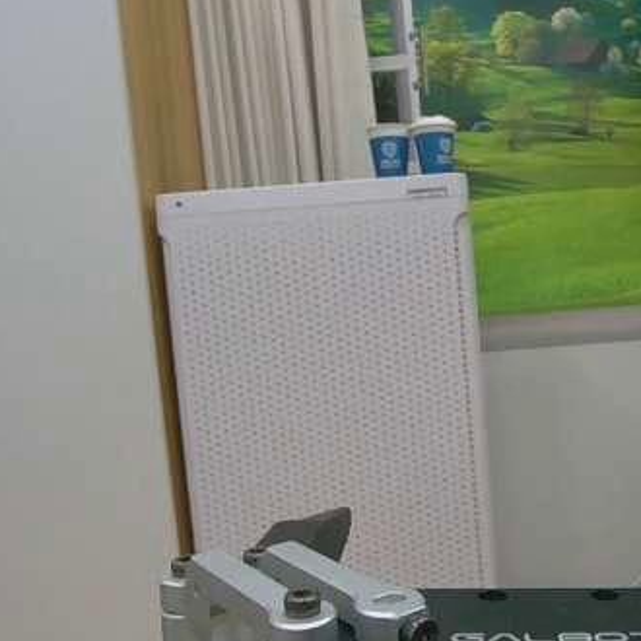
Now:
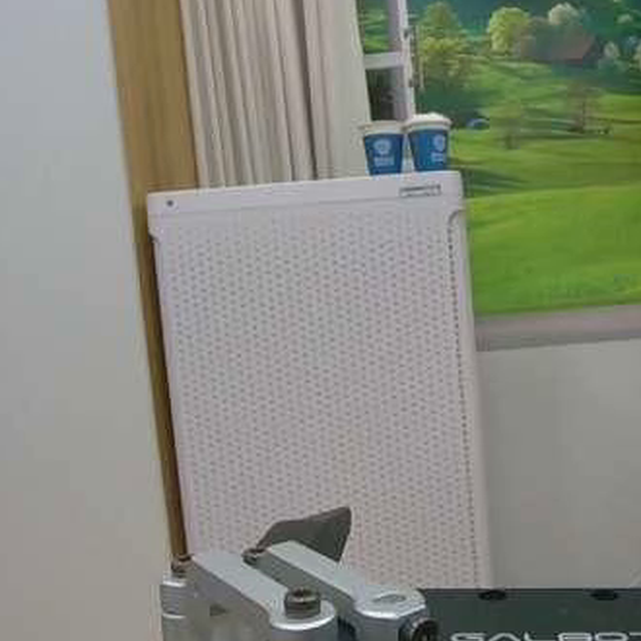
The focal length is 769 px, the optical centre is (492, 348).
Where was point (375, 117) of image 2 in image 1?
[381, 119]
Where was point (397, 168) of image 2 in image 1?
[403, 170]
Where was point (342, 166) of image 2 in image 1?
[348, 167]
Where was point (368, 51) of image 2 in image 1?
[373, 54]
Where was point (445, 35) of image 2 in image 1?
[450, 39]
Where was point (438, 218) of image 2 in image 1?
[443, 220]
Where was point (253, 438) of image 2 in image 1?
[260, 436]
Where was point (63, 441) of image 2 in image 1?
[72, 440]
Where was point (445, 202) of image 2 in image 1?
[451, 204]
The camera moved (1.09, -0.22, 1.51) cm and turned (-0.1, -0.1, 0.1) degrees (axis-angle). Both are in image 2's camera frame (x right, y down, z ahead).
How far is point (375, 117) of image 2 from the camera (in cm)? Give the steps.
Match in image 1: (381, 119)
Lens distortion: small
Without the rotation = (381, 119) rotated by (0.1, 0.1, -0.1) degrees = (382, 118)
Disparity in x = 382 − 375 = 7 px, too small to triangulate
Estimated depth ≈ 176.8 cm
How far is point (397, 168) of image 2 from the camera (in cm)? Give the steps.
Match in image 1: (403, 170)
Lens distortion: small
Without the rotation = (403, 170) rotated by (0.1, 0.1, -0.1) degrees = (404, 169)
Disparity in x = 404 − 397 = 7 px, too small to triangulate
Estimated depth ≈ 145.2 cm
